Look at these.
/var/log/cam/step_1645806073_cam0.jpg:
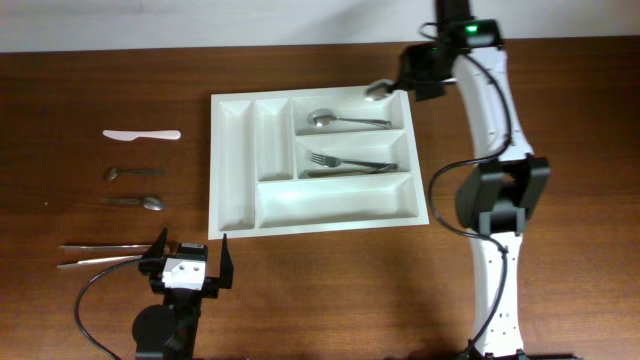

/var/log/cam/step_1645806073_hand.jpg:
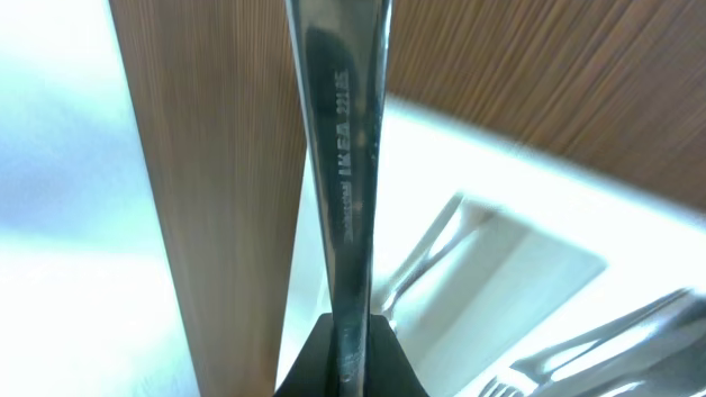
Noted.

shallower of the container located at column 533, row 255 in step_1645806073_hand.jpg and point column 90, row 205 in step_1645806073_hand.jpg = The container located at column 533, row 255 in step_1645806073_hand.jpg
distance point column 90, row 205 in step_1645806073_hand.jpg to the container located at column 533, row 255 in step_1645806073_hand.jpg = 29cm
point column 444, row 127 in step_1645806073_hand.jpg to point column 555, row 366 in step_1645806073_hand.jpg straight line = 18cm
